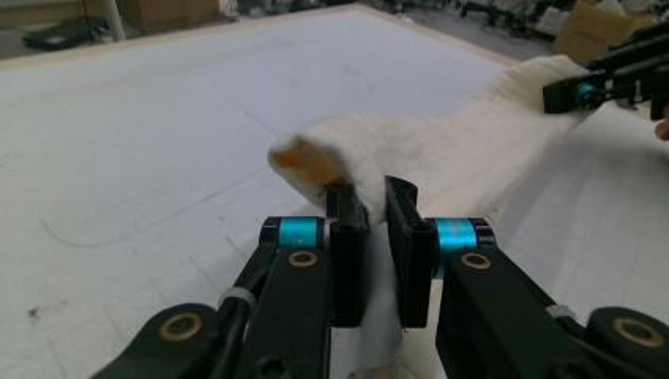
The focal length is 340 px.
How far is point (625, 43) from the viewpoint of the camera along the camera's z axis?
0.262m

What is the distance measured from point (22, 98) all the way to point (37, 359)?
217 millimetres

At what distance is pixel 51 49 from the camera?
170.5cm

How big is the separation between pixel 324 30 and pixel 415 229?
1.390ft

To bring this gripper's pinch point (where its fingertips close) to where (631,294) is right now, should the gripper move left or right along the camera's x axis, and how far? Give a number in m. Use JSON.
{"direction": "right", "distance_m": 0.151}

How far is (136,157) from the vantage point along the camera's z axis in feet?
0.719

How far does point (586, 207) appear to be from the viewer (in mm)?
235

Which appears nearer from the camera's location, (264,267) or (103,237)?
(264,267)

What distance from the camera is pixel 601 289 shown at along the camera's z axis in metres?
0.183

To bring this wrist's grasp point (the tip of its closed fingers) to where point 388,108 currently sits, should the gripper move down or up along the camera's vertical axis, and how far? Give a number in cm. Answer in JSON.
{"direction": "up", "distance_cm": 8.0}

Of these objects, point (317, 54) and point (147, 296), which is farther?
point (317, 54)

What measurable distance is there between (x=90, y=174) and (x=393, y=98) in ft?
0.806

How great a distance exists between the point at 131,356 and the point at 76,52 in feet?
1.310

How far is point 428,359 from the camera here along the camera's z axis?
14.5cm

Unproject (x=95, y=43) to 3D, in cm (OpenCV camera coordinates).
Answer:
(-123.1, -75.2, 174.6)

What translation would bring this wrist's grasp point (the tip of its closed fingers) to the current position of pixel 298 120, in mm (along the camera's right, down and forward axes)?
(-38, -63, 161)

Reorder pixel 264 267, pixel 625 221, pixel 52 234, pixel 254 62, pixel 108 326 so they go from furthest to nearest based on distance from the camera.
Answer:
1. pixel 254 62
2. pixel 625 221
3. pixel 52 234
4. pixel 108 326
5. pixel 264 267

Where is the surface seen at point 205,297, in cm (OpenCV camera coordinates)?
(-5.8, 4.9, 15.4)

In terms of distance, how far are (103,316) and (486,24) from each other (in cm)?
360.7

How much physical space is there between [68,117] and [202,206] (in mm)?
138

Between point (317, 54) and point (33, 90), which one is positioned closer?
point (33, 90)

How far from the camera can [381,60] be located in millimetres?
389

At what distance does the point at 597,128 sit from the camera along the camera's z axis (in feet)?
1.077

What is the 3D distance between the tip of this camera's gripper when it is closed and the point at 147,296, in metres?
0.108

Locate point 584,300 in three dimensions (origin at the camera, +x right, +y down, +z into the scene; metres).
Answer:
(0.130, 0.058, 0.176)

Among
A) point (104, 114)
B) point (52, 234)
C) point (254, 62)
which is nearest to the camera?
point (52, 234)

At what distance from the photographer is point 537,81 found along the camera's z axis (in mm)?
266
